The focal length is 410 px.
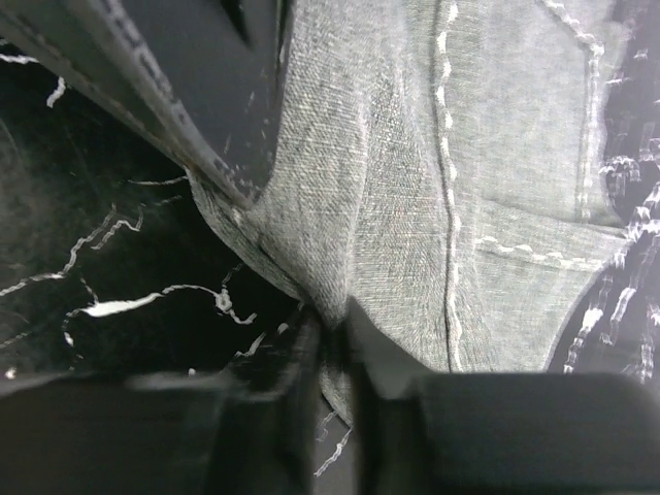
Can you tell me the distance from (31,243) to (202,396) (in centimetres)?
9.6

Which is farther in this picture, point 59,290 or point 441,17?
point 441,17

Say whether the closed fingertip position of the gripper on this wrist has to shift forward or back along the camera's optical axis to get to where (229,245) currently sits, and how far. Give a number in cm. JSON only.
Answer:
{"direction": "back", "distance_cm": 2.5}

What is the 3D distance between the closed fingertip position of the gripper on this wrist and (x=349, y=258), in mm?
20

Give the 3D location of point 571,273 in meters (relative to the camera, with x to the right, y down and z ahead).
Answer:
(0.150, 0.014, 0.253)

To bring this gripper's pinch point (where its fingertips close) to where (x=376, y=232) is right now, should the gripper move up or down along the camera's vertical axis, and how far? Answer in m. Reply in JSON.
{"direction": "up", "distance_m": 0.027}

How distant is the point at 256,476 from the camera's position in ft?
0.176

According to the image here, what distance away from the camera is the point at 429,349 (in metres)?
0.175

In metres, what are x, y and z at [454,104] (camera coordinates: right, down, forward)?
(0.059, -0.073, 0.198)

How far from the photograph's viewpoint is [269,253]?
122 mm

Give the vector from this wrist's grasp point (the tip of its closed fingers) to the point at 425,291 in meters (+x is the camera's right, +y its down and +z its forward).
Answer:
(0.041, -0.002, 0.025)

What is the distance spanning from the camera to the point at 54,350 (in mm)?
105

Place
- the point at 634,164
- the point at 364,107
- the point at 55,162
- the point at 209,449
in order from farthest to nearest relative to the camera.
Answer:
1. the point at 634,164
2. the point at 364,107
3. the point at 55,162
4. the point at 209,449

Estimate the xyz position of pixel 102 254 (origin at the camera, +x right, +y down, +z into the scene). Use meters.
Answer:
(-0.064, 0.001, 0.111)

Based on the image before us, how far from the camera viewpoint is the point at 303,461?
8.4 centimetres

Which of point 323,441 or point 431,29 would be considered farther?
point 431,29

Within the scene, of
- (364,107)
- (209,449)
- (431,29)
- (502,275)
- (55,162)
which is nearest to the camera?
(209,449)

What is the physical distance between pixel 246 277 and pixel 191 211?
0.029 metres

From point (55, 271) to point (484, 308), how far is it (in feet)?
0.607

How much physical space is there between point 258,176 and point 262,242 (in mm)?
38

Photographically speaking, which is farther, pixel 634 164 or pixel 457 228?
pixel 634 164

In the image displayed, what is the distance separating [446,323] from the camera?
0.595ft

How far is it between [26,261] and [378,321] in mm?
114

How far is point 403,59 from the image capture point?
0.550ft

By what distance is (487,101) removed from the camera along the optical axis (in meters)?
0.219

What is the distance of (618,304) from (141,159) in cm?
38.9

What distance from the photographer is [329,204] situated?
0.129 metres
